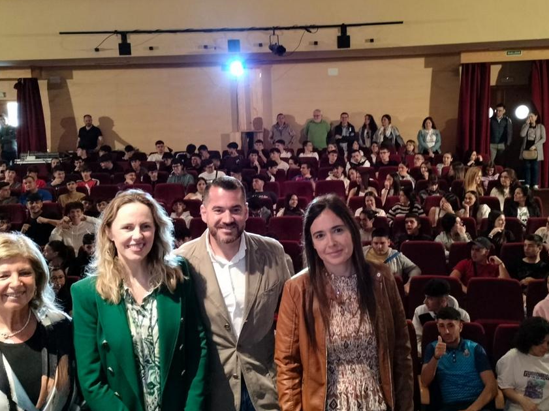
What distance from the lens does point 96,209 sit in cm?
671

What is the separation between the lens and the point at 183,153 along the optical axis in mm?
9945

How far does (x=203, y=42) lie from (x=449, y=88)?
4627 mm

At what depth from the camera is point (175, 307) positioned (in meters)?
1.87

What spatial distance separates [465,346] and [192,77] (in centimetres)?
892

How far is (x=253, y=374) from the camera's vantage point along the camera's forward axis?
6.60 feet

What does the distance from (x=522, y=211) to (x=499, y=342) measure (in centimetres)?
325

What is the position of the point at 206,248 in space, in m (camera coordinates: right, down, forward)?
(-0.25, 0.15, 2.06)

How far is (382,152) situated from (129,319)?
7.08 metres

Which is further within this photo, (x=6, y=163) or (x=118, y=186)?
(x=6, y=163)

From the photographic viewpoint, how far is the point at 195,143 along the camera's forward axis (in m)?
11.2

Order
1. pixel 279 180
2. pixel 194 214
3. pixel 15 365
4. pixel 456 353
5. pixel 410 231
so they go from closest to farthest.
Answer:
pixel 15 365, pixel 456 353, pixel 410 231, pixel 194 214, pixel 279 180

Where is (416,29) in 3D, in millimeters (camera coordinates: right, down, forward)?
(2332, -2893, 9157)

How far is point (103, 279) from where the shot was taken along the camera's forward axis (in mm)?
1845

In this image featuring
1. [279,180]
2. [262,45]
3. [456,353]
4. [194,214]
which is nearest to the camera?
[456,353]

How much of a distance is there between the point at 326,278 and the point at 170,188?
5864mm

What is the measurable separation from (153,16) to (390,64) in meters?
4.42

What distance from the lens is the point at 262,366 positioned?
2.04m

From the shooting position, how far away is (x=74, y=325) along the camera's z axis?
1.84 metres

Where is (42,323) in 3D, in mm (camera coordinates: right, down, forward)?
(-732, 372, 1811)

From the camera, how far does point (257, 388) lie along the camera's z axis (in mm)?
2009

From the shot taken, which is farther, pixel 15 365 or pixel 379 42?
pixel 379 42
